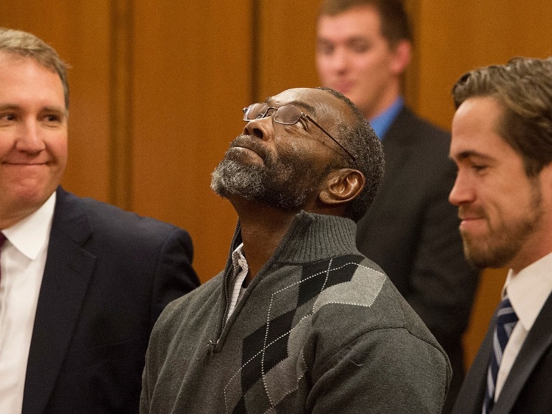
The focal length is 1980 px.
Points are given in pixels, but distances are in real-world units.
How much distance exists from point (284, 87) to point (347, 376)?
4632 millimetres

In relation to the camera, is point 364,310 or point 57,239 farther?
point 57,239

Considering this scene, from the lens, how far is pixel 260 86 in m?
7.58

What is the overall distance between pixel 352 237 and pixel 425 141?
2.66 meters

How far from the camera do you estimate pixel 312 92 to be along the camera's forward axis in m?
3.50

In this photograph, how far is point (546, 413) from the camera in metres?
3.64

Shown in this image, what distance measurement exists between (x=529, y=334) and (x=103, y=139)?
438 centimetres

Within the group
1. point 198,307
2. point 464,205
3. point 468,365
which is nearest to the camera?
point 198,307

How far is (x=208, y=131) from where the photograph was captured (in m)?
7.75

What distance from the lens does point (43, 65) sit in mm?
4536

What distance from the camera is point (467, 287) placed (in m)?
5.69

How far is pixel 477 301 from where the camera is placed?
675 centimetres

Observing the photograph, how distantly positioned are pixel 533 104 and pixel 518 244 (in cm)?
29

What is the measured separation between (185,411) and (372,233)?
2.55 m

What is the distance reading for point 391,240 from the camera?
572cm

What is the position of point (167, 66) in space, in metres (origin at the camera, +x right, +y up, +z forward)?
(-0.43, 0.56, 7.88)

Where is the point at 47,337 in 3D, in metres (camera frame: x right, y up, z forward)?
(-0.48, -0.28, 4.19)

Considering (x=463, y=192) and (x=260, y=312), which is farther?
(x=463, y=192)

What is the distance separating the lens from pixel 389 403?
284 centimetres

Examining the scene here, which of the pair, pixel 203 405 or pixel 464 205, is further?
pixel 464 205

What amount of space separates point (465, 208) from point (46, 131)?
971 mm

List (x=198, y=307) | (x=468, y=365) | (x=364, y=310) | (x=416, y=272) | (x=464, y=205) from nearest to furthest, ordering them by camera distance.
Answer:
(x=364, y=310) → (x=198, y=307) → (x=464, y=205) → (x=416, y=272) → (x=468, y=365)

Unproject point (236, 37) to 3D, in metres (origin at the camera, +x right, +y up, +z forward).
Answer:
(-0.15, 0.66, 7.69)
